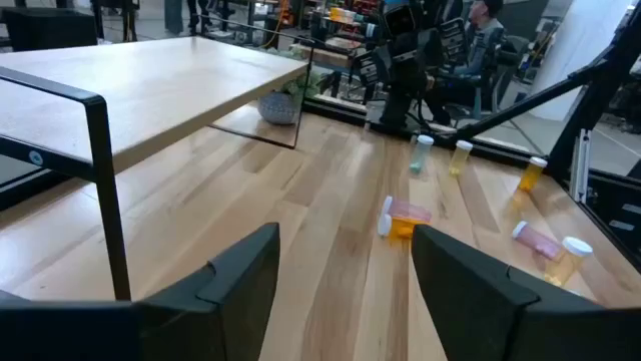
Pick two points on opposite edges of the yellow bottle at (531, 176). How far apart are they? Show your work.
True size ≈ 6.1 cm
Edges: (525, 189), (540, 159)
Apparent size = √((540 − 525)² + (189 − 159)²) = 34 px
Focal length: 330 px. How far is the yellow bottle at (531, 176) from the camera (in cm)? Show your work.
Distance = focal length × true size / apparent size = 330 × 6.1 / 34 = 59.2 cm
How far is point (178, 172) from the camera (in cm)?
43.7
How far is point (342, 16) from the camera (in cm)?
197.1
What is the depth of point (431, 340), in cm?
28.8
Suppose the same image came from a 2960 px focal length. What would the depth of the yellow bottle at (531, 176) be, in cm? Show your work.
Distance = focal length × true size / apparent size = 2960 × 6.1 / 34 = 531.1 cm
